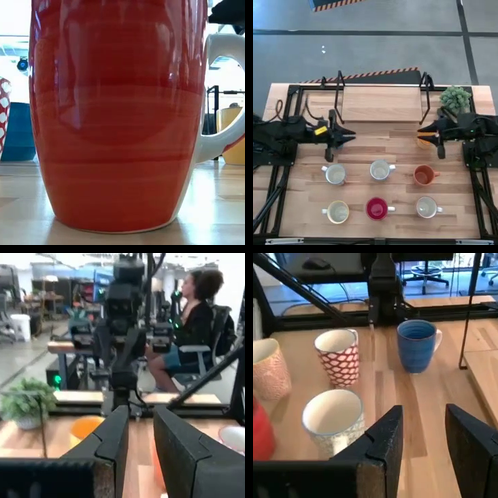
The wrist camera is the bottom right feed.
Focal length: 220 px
- Is the gripper pointing at the blue mug @ x=416, y=345 tightly enough, meaning within 2 cm?
- No.
- How far should I advance the hand so its fingertips are level with the blue mug @ x=416, y=345? Give it in centimetres.
- Approximately 35.3 cm.
